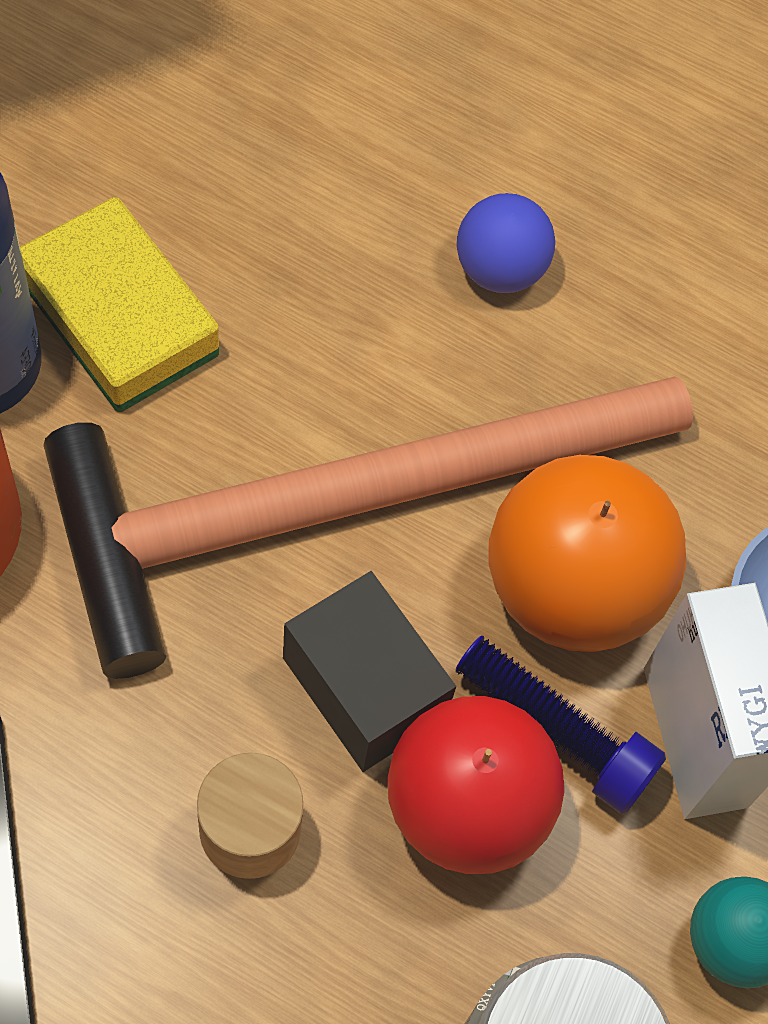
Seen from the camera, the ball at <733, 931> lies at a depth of 679 mm.
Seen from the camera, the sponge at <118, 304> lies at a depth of 795 mm.
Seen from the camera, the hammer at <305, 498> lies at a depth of 763 mm.
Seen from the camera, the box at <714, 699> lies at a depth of 674 mm.
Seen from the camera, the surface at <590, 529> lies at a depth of 708 mm.
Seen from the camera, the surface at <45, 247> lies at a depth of 805 mm.
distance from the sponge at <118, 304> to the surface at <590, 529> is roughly 241 mm
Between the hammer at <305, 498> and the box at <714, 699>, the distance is 198 mm.
